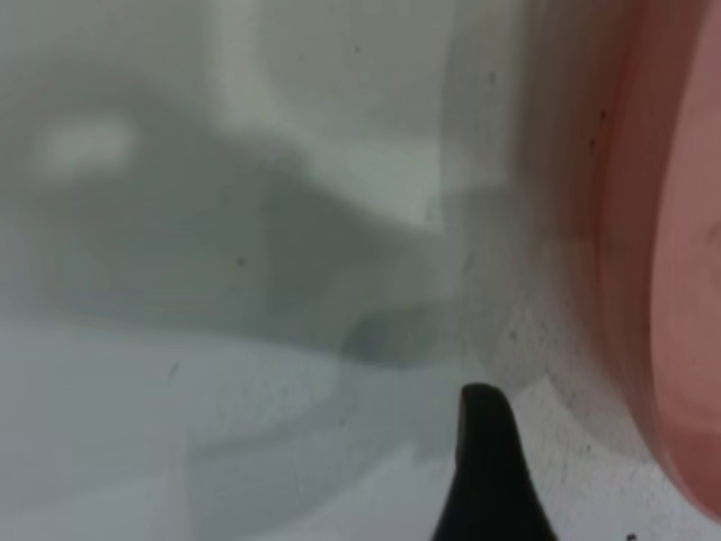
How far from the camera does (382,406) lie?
0.479ft

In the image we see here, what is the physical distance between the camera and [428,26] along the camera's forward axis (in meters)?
0.120

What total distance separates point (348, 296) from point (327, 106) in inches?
1.43

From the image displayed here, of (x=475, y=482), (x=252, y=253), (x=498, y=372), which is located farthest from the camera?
(x=498, y=372)

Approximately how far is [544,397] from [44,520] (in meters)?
0.111

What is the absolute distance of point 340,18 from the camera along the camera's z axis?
0.112 metres

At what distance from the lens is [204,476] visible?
0.432ft

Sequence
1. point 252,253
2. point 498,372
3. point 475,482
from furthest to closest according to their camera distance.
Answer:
point 498,372 → point 252,253 → point 475,482

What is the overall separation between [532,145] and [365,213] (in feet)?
0.125

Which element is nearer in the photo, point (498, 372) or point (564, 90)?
point (564, 90)

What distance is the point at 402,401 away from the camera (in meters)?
0.148

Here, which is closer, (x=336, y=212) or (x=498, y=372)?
(x=336, y=212)

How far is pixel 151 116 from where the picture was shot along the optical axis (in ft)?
0.343

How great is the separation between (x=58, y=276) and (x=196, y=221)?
0.074ft

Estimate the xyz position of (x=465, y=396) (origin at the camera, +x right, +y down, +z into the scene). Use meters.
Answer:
(0.017, 0.020, 0.120)

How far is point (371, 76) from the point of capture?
118 millimetres

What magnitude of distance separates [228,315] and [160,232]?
0.019m

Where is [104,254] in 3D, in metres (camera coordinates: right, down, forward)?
(-0.041, -0.004, 0.109)

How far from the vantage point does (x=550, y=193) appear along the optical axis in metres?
0.144

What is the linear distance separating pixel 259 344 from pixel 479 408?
0.136 feet

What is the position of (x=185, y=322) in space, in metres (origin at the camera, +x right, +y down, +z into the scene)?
(-0.031, 0.008, 0.119)

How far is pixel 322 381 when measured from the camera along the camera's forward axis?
0.137 metres

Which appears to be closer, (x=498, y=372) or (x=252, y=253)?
(x=252, y=253)
